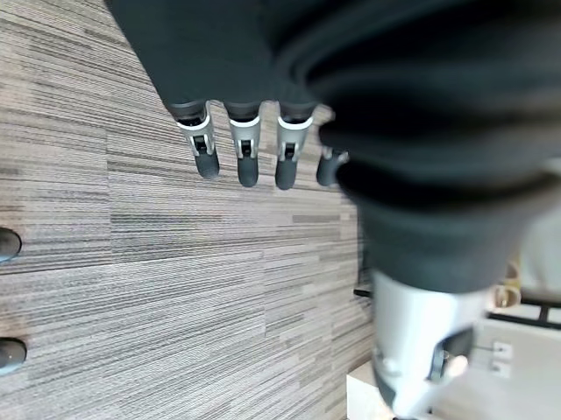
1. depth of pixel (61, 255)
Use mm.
518
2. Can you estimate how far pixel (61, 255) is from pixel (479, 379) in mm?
2120
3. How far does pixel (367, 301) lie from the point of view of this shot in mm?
1309
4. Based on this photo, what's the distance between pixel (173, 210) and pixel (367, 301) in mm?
1009
